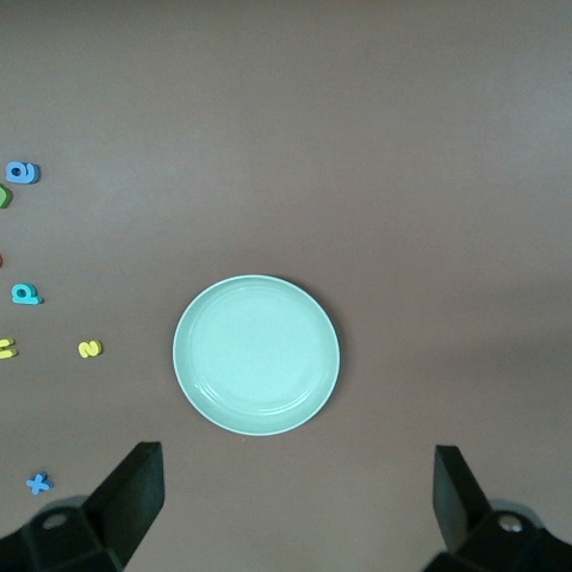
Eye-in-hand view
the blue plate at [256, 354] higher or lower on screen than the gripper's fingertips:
Higher
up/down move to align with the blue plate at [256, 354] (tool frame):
6.9 centimeters down
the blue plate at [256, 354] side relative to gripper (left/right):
Left
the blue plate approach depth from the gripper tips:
40.0 centimeters
